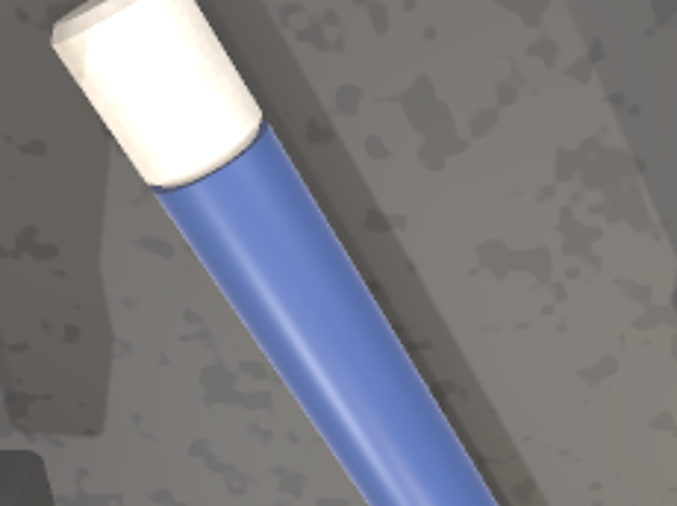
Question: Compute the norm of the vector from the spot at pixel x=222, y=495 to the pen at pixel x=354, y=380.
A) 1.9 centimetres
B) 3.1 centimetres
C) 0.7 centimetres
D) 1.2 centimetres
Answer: B)

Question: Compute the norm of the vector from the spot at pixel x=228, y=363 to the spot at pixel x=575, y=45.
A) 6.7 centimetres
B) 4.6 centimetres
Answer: B)

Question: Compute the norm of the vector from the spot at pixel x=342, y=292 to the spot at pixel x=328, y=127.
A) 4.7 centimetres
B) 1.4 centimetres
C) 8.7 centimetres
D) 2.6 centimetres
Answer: B)

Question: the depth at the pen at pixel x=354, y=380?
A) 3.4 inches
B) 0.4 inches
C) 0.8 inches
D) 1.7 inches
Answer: A)

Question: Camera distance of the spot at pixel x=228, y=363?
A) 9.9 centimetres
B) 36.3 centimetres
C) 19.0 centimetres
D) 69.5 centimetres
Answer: A)

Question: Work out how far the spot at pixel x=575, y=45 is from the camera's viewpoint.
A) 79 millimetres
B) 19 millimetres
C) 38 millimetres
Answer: A)

